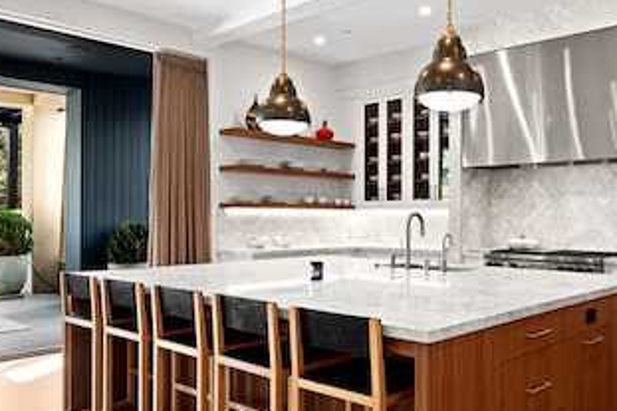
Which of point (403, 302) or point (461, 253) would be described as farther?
point (461, 253)

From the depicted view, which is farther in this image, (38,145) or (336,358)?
(38,145)

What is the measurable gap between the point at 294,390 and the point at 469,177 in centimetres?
421

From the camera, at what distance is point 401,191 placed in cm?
695

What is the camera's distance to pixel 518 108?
18.4 ft

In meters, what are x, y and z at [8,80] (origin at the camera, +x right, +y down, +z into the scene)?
(-3.59, -1.51, 8.22)

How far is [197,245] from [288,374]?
393cm

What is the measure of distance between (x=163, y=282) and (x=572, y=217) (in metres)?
3.98

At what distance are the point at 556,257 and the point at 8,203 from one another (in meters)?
9.67

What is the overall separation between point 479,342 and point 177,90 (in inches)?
194

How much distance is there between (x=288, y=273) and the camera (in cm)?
365

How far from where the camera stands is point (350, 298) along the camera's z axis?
8.33 feet

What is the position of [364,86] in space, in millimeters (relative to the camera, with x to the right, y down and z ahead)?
(677, -1391, 7405)

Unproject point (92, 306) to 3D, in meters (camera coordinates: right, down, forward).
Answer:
(-1.16, 0.56, 3.59)

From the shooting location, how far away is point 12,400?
432 cm

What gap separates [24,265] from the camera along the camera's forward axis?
964 cm

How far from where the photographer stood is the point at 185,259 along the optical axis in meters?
6.33

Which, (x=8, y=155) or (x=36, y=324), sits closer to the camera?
(x=36, y=324)

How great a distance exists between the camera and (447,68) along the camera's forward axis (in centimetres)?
310

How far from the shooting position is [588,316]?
2.68 metres

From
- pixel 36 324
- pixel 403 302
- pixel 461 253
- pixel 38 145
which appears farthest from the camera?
pixel 38 145

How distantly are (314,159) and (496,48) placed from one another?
2.55 metres

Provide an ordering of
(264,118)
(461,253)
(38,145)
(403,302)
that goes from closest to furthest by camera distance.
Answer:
(403,302)
(264,118)
(461,253)
(38,145)
